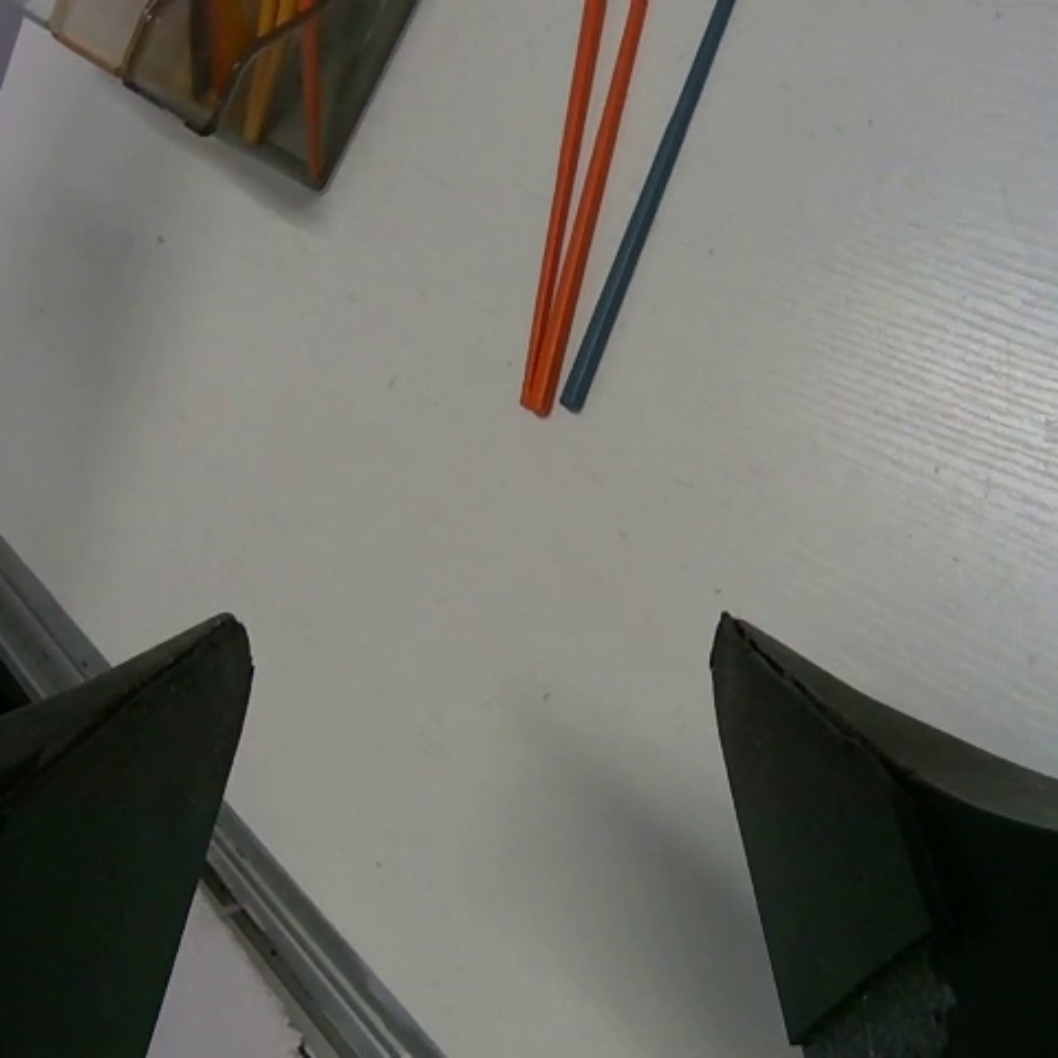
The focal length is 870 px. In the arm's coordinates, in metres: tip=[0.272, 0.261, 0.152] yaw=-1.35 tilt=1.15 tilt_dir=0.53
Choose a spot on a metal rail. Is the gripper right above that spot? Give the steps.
Metal rail: at (285, 940)
Going straight down, the gripper lands at: (749, 660)
Gap right in the picture ≈ -0.206 m
Gap up in the picture ≈ -0.117 m
Picture right, in the arm's axes = (cos(yaw), sin(yaw)) = (cos(-1.35), sin(-1.35)) = (0.219, -0.976)
Picture up, in the arm's axes = (-sin(yaw), cos(yaw)) = (0.976, 0.219)
Move = gap right × picture right + gap up × picture up = -0.206 × (0.219, -0.976) + (-0.117) × (0.976, 0.219) = (-0.159, 0.175) m
New position = tip + move = (0.272, 0.261) + (-0.159, 0.175) = (0.113, 0.436) m
Length of the move = √((-0.159)² + 0.175²) = 0.236 m
Lined up (within 0.02 m)? 0.236 ≥ 0.02, so no
